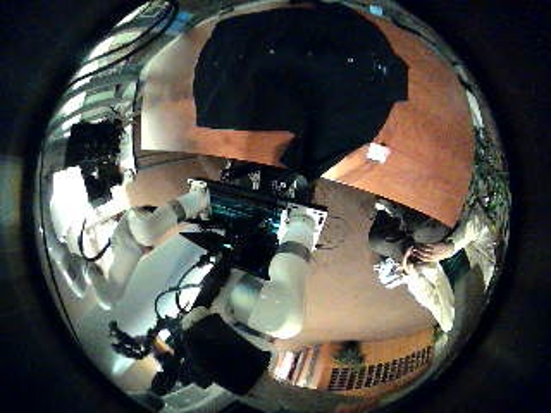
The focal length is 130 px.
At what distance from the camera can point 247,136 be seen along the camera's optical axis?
323 mm

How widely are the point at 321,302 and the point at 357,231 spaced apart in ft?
4.570

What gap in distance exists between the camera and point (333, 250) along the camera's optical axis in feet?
3.980

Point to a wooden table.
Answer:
[434,147]

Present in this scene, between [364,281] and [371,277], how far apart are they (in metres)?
0.099

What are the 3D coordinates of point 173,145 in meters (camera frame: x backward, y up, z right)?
(-0.437, 0.244, -0.411)

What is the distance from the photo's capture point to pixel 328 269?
1.329 m

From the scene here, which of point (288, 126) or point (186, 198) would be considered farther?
point (186, 198)

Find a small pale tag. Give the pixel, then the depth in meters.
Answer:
[376,152], 0.226 meters

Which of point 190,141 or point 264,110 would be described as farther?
point 190,141

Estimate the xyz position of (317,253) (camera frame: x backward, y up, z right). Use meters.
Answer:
(-1.296, -0.544, 0.504)

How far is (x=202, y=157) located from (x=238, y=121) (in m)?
1.300

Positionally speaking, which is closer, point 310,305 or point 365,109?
point 365,109

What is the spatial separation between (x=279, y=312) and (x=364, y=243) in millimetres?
1292

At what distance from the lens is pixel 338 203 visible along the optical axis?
102.4cm

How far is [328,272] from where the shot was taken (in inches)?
53.08

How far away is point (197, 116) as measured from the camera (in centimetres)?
33.5

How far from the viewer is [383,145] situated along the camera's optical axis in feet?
0.703

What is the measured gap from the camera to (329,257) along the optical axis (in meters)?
1.259
